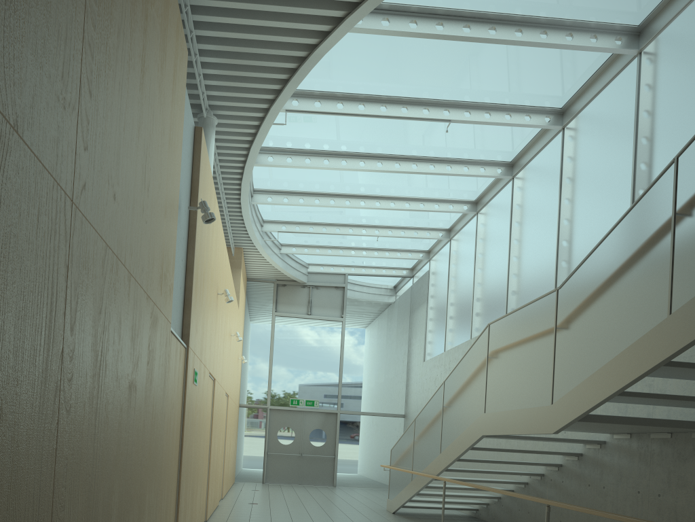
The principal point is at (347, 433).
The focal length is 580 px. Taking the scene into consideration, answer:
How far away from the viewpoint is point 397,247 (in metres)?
14.7

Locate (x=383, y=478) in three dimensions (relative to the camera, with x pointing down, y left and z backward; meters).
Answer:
(1.27, -1.02, -16.54)

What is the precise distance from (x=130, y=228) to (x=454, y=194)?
31.5 ft

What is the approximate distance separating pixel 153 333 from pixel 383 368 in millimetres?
13136

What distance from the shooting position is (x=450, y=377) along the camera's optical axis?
7725 millimetres

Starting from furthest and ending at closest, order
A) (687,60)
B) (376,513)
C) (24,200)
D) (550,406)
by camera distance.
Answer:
1. (376,513)
2. (687,60)
3. (550,406)
4. (24,200)

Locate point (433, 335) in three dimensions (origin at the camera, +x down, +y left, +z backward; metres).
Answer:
(-2.44, -2.13, -14.31)

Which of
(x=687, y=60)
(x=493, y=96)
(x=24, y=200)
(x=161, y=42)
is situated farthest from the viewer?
(x=493, y=96)

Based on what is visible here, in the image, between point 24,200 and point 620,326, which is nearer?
point 24,200

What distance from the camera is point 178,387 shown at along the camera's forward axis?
508 cm

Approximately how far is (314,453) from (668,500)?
37.4 feet

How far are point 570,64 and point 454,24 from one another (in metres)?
1.85

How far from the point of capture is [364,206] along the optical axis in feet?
37.2

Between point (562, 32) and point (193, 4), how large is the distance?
4.03 meters

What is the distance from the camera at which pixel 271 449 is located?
16.2 meters

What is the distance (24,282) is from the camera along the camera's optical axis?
1743mm

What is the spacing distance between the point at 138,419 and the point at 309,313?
13.3 m

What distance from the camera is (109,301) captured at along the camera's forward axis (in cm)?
266

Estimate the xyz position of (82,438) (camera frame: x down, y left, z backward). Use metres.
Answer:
(0.02, 1.09, -2.38)

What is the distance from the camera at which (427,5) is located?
6.11 m

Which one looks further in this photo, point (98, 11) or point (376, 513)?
point (376, 513)

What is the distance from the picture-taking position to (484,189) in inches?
435

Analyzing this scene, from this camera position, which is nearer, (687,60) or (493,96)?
(687,60)
